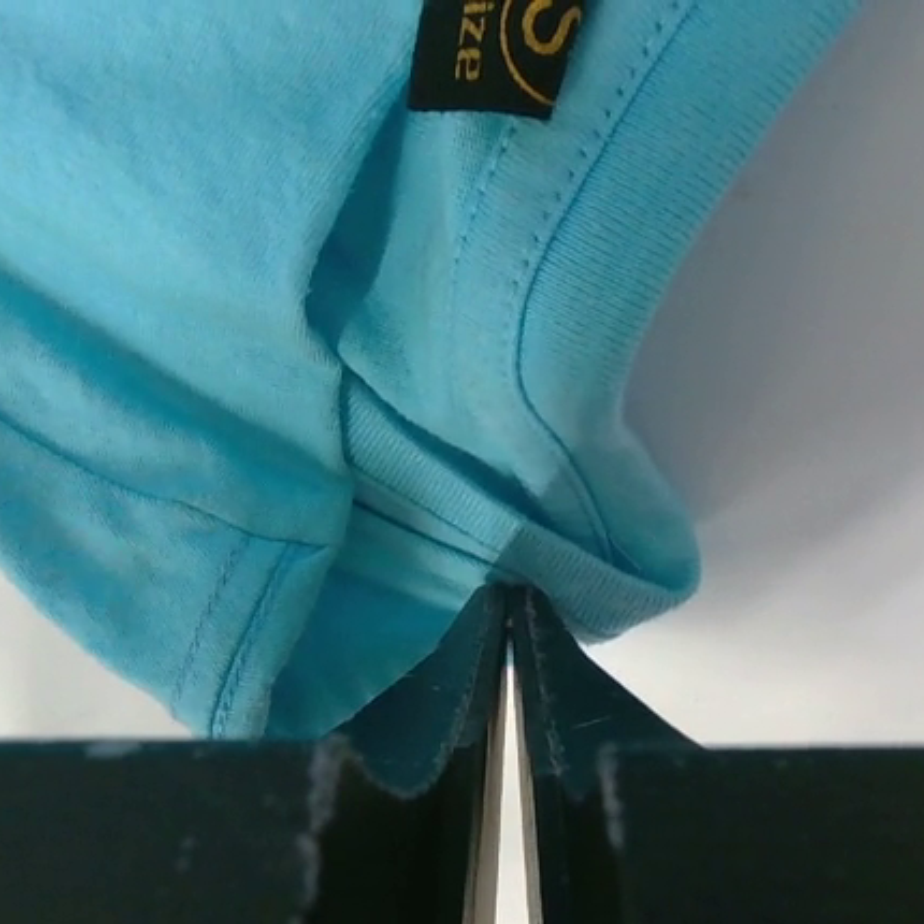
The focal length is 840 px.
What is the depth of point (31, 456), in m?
0.151
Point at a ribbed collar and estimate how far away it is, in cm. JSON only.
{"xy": [587, 323], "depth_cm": 11.6}
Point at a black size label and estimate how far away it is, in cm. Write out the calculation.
Location: (497, 54)
Endpoints: (416, 49), (568, 60)
Apparent size = √((568 − 416)² + (60 − 49)²) = 152 px
Real size ≈ 1.8 cm
Distance = focal length × real size / apparent size = 840 × 1.8 / 152 = 9.9 cm
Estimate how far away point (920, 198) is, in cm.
9.5
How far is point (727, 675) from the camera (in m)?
0.163
